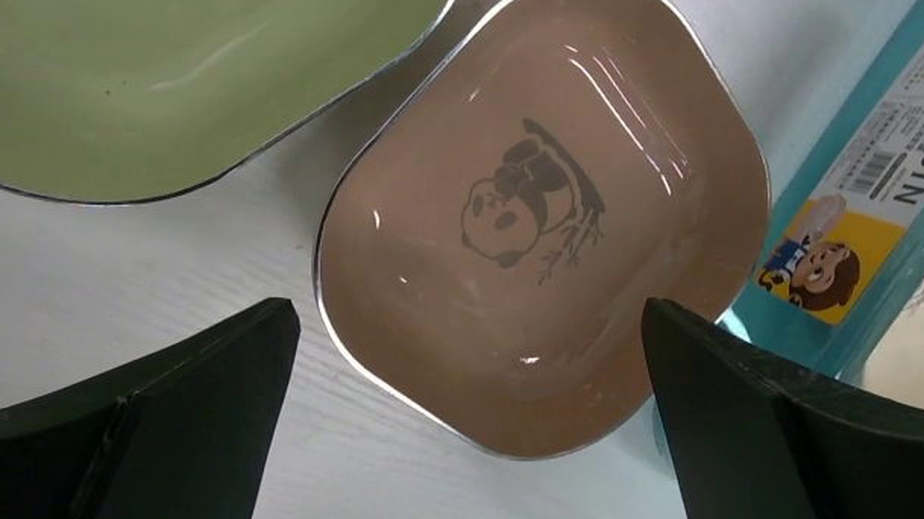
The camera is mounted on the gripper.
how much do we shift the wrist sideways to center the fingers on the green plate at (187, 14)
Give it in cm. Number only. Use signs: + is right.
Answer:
-7.5
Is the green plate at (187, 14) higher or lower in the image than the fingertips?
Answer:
higher
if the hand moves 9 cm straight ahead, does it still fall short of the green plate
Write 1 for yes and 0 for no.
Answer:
0
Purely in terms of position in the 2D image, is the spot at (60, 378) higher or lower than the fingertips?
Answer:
lower
